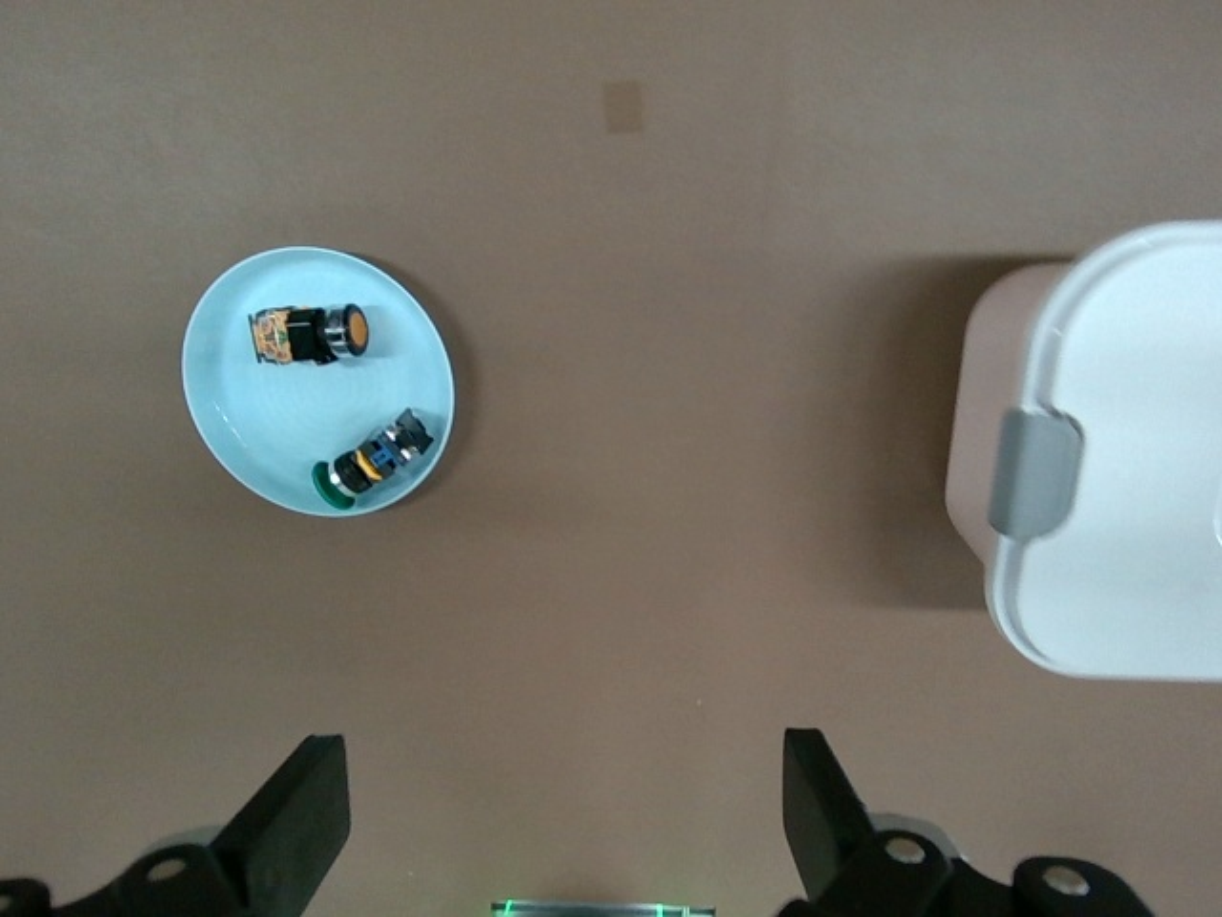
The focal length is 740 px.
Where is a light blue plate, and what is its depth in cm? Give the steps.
Location: (270, 421)
Endpoints: (184, 381), (451, 381)
Size in the image = 451 - 184 = 267 px
Actual size ≈ 18.4 cm
Distance from the camera = focal length * actual size / size in the image = 740 * 18.4 / 267 = 51.0 cm
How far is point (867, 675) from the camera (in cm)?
57.5
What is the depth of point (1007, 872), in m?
0.63
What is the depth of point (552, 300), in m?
0.50
